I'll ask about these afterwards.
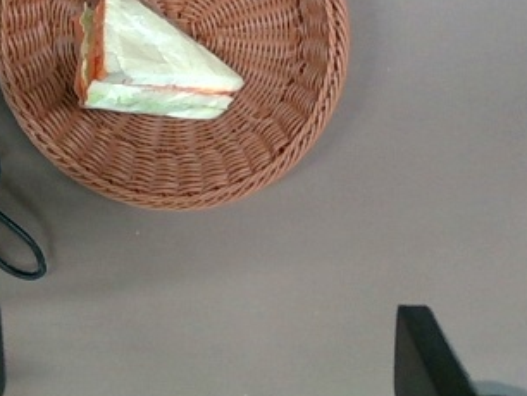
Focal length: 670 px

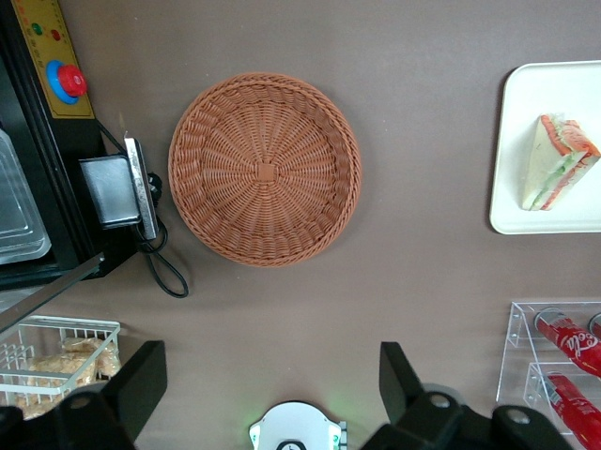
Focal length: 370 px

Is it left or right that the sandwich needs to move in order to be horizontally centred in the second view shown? Left
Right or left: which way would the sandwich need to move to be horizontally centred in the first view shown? Right
